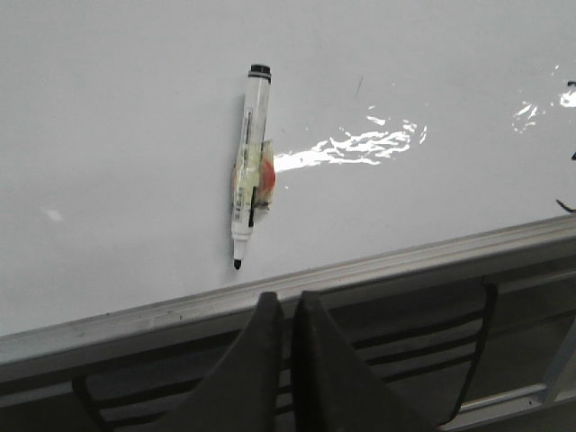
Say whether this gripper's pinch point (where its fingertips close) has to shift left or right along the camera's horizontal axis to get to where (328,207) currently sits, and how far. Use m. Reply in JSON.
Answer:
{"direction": "right", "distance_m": 0.030}

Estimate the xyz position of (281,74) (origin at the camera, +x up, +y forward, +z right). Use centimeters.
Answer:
(8.7, 31.1, -0.5)

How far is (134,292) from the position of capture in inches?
12.02

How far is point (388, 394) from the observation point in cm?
7.2

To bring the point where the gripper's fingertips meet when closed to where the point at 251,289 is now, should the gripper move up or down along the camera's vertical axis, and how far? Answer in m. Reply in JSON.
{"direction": "down", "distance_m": 0.032}

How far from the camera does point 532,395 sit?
64.7 cm

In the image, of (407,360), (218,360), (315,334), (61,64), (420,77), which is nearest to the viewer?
(315,334)

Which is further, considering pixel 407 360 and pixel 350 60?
pixel 407 360

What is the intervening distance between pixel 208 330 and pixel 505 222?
235 millimetres

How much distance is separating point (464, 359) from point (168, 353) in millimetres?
318

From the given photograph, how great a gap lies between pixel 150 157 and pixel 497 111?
25.1cm

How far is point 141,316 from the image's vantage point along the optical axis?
1.004 feet

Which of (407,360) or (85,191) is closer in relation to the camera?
(85,191)

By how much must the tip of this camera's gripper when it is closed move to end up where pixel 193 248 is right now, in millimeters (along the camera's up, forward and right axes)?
(-2, 192, -66)

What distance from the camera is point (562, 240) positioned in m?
0.34

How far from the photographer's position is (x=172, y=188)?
0.30 metres

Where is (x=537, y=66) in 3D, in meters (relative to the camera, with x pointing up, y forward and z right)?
(0.097, 0.329, 0.183)

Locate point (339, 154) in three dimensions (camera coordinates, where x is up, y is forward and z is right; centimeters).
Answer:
(3.1, 31.8, 3.7)

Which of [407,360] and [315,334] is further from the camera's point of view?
[407,360]

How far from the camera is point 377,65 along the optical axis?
1.043 feet

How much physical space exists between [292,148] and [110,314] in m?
0.17

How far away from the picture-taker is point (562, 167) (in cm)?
33.6

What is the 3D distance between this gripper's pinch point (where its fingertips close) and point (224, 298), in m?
0.21

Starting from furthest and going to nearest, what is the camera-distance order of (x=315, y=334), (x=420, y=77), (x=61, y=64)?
(x=420, y=77) → (x=61, y=64) → (x=315, y=334)

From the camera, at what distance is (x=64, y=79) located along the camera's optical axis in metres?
0.29

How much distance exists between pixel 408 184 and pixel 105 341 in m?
0.24

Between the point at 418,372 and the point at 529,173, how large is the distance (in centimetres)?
26.2
